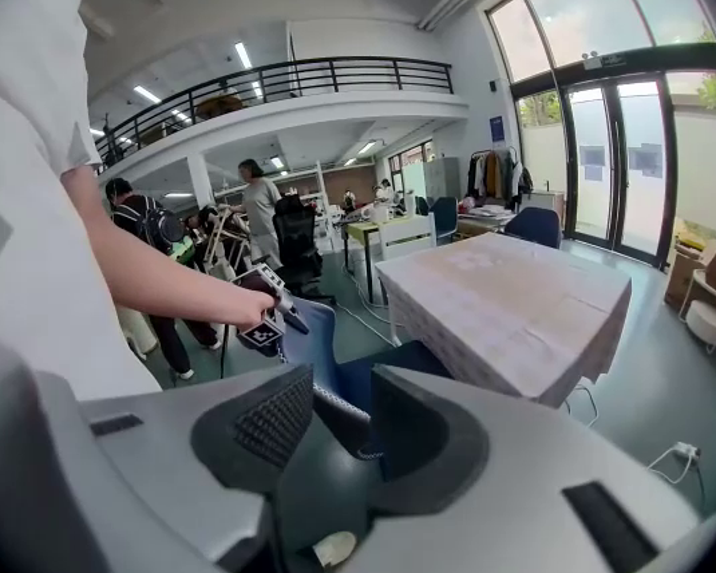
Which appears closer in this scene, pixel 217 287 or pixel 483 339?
pixel 217 287

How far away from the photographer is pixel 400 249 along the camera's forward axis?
1163 mm

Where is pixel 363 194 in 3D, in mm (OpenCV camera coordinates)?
(170, -2590, 5360)

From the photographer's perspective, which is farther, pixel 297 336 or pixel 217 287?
pixel 297 336

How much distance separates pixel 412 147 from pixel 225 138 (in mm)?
4779

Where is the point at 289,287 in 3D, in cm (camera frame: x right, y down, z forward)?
(-58.3, 1.1, 167.0)

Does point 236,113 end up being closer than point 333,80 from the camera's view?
Yes

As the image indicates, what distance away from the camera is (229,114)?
2.162 meters

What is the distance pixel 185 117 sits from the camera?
2.241m

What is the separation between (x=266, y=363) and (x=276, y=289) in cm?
135.8

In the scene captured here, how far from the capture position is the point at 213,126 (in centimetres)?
217.2

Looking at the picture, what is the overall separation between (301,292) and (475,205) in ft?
11.169

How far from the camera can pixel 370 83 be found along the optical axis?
105.95 inches

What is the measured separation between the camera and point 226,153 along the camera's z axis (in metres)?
3.240

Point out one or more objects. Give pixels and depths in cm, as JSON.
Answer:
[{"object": "chair", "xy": [308, 338], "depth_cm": 47.0}]

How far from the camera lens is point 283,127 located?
99.31 inches

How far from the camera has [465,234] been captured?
10.215ft

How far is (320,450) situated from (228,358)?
1.202 metres
